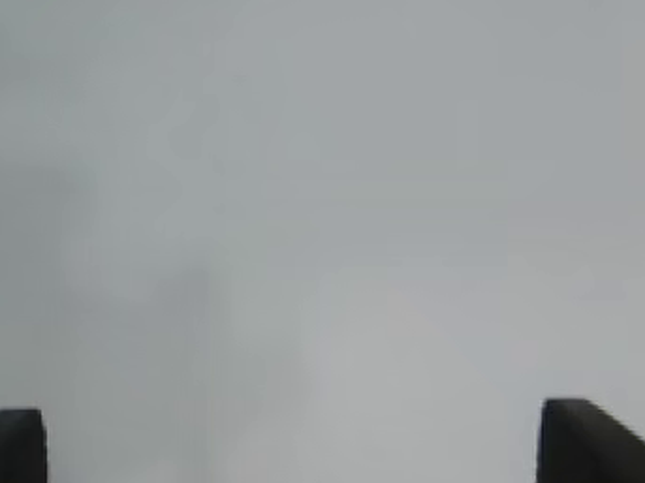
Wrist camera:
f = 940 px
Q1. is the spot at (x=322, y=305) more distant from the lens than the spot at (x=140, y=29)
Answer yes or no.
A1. no

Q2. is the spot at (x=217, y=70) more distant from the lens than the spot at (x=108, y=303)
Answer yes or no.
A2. yes

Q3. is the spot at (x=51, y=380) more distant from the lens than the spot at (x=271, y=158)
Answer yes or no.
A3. no

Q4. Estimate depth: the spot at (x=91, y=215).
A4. about 0.419m

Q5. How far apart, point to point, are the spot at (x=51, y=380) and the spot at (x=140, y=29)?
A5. about 0.200m

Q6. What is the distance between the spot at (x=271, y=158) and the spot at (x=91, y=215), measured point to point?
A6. about 0.087m

